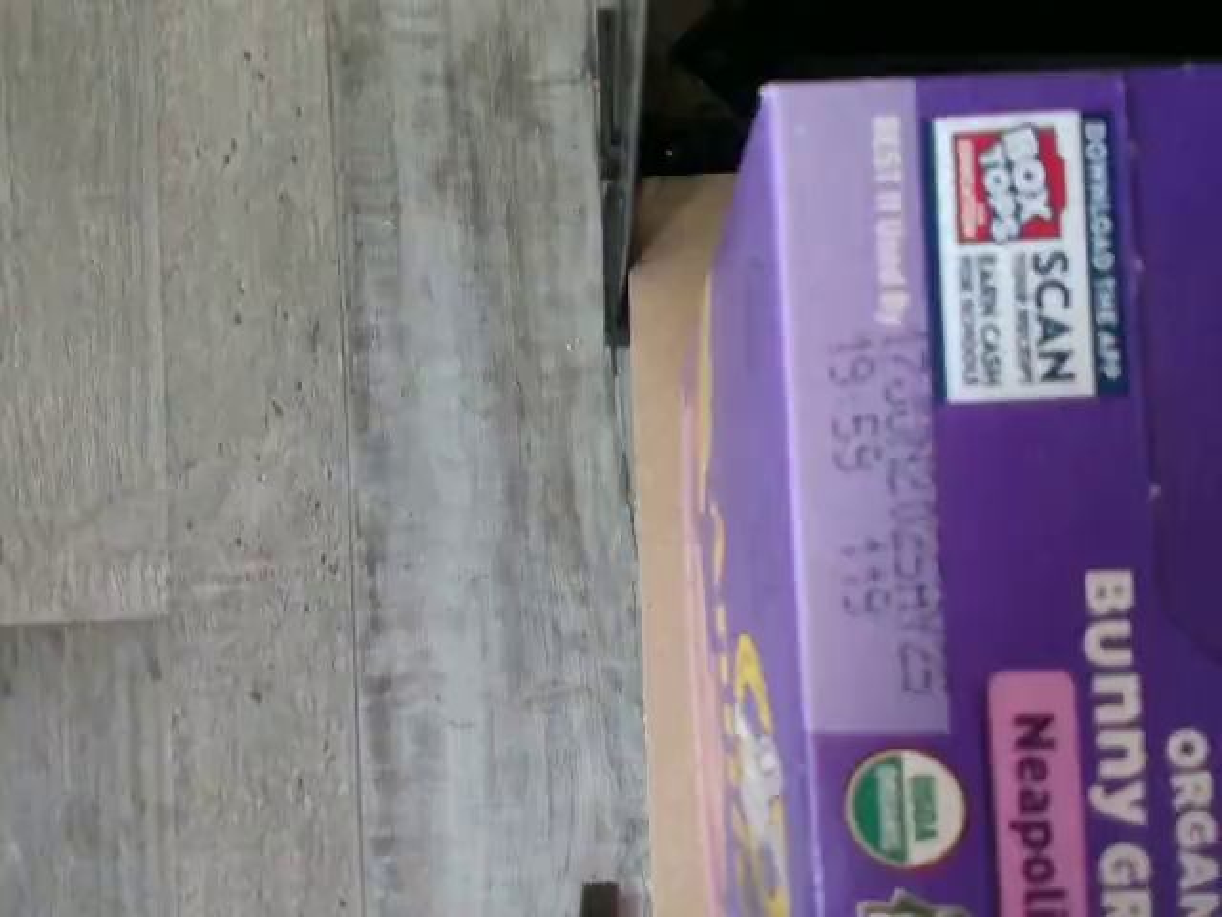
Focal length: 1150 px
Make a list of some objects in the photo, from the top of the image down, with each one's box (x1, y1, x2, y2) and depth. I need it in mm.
purple cardboard box: [687, 67, 1222, 917], 99 mm
brown cardboard box: [630, 176, 733, 917], 304 mm

